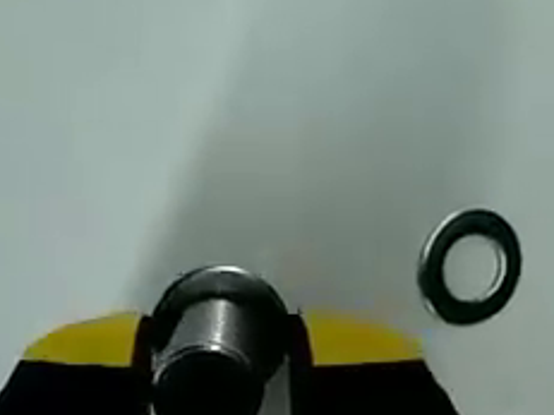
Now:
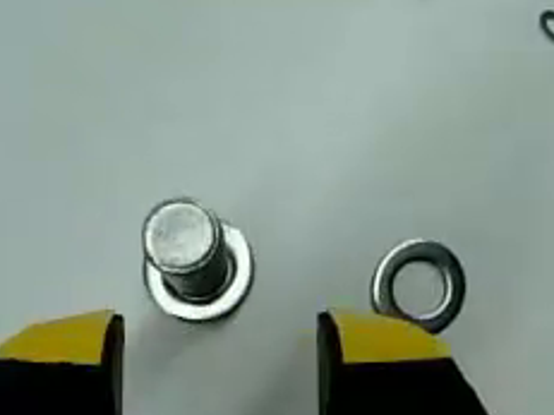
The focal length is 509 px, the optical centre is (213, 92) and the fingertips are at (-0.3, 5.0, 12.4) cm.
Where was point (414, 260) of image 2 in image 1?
[463, 235]
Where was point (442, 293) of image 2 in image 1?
[497, 269]
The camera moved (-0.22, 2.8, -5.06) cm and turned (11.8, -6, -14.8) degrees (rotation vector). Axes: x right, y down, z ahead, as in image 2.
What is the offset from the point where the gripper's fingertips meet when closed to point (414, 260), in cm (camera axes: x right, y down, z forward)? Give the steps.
Match in image 1: (463, 235)
Lens distortion: significant, but it mostly cancels in the depth
With the camera's turn undone = (463, 235) rotated by (-11.8, 6, 14.8) degrees = (495, 448)
Shift in y = 448 - 260 = 188 px
Pixels from centre = 448 - 92 = 356 px
Depth = (focal length · move down - pixels from centre · move ahead) / shift = (509 · 2.8 - 356 · (-5.06)) / 188 = (1425.2 - (-1801.36)) / 188 = 3226.56 / 188 = 17.2 cm
Right of the camera ≈ 7.5 cm
Down from the camera ≈ 6.3 cm
Offset = (right, down, depth) - fingertips = (7.5, 6.3, 17.2) - (-0.3, 5.0, 12.4) = (7.8, 1.3, 4.8) cm
Is that point where the fingertips would close? no
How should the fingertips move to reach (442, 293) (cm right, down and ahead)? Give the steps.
Match in image 1: (497, 269)
Lens distortion: significant, but it mostly cancels in the depth
With the camera's turn undone = (497, 269) rotated by (-11.8, 6, 14.8) degrees = (530, 506)
Shift in y = 506 - 293 = 213 px
Pixels from centre = 506 - 92 = 414 px
Depth = (focal length · move down - pixels from centre · move ahead) / shift = (509 · 2.8 - 414 · (-5.06)) / 213 = (1425.2 - (-2094.84)) / 213 = 3520.04 / 213 = 16.5 cm
Right of the camera ≈ 8.5 cm
Down from the camera ≈ 7.5 cm
Offset = (right, down, depth) - fingertips = (8.5, 7.5, 16.5) - (-0.3, 5.0, 12.4) = (8.8, 2.5, 4.1) cm
Is that point where the fingertips would close? no
